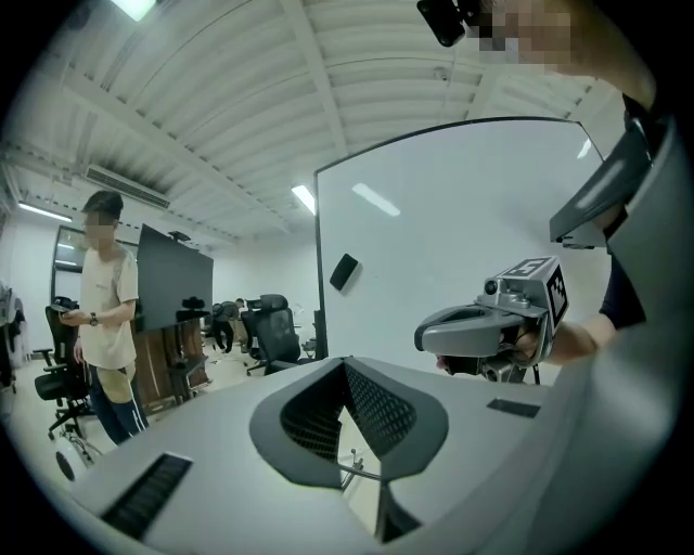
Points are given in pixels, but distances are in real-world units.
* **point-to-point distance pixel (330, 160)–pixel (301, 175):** 0.50m.
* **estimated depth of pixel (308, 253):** 3.79m.
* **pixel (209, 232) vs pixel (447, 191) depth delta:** 3.00m.
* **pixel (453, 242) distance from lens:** 0.39m.
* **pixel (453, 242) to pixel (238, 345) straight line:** 4.56m.
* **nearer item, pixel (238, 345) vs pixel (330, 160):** Pixel (330, 160).
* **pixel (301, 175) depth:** 2.23m.
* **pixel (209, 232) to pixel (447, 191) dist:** 4.80m.
